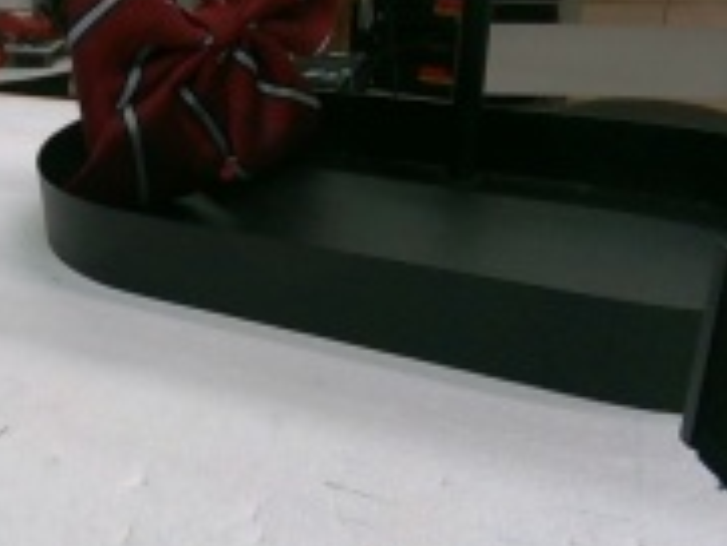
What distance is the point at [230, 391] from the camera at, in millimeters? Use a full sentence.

The point at [230, 391] has a depth from the camera of 233 millimeters.

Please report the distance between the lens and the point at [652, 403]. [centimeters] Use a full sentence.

The estimated depth of the point at [652, 403] from the camera is 23.6 centimeters.

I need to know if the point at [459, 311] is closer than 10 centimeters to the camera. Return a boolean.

False

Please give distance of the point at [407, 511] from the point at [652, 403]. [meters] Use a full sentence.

The 3D distance between the point at [407, 511] and the point at [652, 403] comes to 0.076 meters.

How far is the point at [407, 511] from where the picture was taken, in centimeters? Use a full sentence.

Looking through the camera, the point at [407, 511] is about 19.6 centimeters away.

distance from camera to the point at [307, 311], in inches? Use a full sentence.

Along the camera's viewing axis, the point at [307, 311] is 10.1 inches out.

